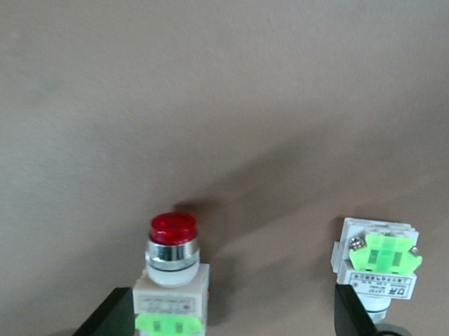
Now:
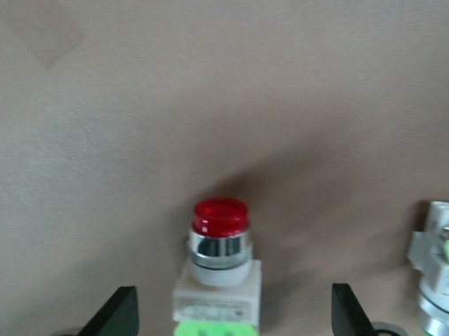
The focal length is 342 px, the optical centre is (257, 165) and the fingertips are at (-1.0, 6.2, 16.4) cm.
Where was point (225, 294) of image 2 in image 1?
[175, 292]
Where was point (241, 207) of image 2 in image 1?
[190, 220]
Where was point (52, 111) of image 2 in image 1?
[34, 139]
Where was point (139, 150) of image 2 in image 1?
[107, 172]
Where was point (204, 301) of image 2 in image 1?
[158, 297]
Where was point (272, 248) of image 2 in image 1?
[220, 254]
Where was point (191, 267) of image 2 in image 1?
[148, 269]
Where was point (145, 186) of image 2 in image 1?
[112, 202]
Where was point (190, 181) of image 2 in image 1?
[149, 198]
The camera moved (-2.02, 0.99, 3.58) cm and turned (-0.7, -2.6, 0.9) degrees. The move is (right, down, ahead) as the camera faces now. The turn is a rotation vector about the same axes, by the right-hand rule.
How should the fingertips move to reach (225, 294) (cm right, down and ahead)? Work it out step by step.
Same point in image 1: (175, 292)
Lens distortion: small
Without the rotation = (175, 292) rotated by (0.7, 2.6, -0.9) degrees = (194, 287)
Shift in x = 194 - 225 = -31 px
Pixels from centre = 194 - 257 = -63 px
Depth = (focal length * move right - pixels from centre * move ahead) / shift = (342 * (-2.02) - (-63) * 3.58) / (-31) = (-690.84 - (-225.54)) / (-31) = -465.3 / (-31) = 15.0 cm
Right of the camera = (x - centre x) * depth / focal length = (225 - 257) * 15.0 / 342 = -1.4 cm
Down from the camera = (y - centre y) * depth / focal length = (294 - 165) * 15.0 / 342 = 5.7 cm
Offset = (right, down, depth) - fingertips = (-1.4, 5.7, 15.0) - (-1.0, 6.2, 16.4) = (-0.4, -0.5, -1.4) cm
Would closing now pinch that exact spot? yes
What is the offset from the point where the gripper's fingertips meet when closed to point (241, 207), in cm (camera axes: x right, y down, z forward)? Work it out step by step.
Same point in image 1: (190, 220)
Lens distortion: small
Without the rotation = (190, 220) rotated by (0.7, 2.6, -0.9) degrees = (207, 216)
Shift in x = 207 - 241 = -34 px
Pixels from centre = 207 - 257 = -50 px
Depth = (focal length * move right - pixels from centre * move ahead) / shift = (342 * (-2.02) - (-50) * 3.58) / (-34) = (-690.84 - (-179)) / (-34) = -511.84 / (-34) = 15.1 cm
Right of the camera = (x - centre x) * depth / focal length = (241 - 257) * 15.1 / 342 = -0.7 cm
Down from the camera = (y - centre y) * depth / focal length = (207 - 165) * 15.1 / 342 = 1.9 cm
Offset = (right, down, depth) - fingertips = (-0.7, 1.9, 15.1) - (-1.0, 6.2, 16.4) = (0.3, -4.3, -1.3) cm
Would closing now pinch that exact spot? no
